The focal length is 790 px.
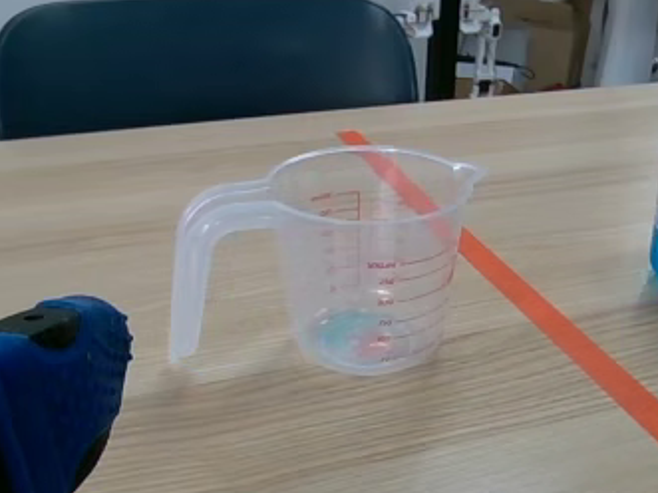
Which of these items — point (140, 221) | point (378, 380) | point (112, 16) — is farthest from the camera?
point (112, 16)

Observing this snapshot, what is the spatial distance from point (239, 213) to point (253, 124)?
38.6cm

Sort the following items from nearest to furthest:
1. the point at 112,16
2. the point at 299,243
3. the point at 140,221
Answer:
the point at 299,243
the point at 140,221
the point at 112,16

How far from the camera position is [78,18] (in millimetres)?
809

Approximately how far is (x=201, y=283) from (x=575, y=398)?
0.181 metres

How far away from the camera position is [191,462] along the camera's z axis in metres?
0.314

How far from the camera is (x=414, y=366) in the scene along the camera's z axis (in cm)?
37.7

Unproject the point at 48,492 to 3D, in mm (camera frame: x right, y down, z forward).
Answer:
(-39, 34, 106)

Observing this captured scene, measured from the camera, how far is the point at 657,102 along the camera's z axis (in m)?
0.804

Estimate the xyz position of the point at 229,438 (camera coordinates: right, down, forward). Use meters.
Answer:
(-0.042, 0.082, 0.329)

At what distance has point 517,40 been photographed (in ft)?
8.838

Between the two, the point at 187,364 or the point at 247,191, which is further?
the point at 187,364

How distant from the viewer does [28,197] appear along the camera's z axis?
0.569m

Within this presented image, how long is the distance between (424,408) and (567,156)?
377 millimetres

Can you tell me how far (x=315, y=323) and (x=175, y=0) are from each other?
1.962ft

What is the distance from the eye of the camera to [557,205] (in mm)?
560

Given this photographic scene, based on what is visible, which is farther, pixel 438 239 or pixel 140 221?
pixel 140 221

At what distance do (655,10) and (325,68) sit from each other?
1.993m

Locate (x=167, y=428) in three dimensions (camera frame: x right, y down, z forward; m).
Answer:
(-0.070, 0.079, 0.335)

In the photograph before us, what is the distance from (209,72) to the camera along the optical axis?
851mm

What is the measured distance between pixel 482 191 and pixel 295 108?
334 millimetres

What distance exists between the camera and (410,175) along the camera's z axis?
39.0cm
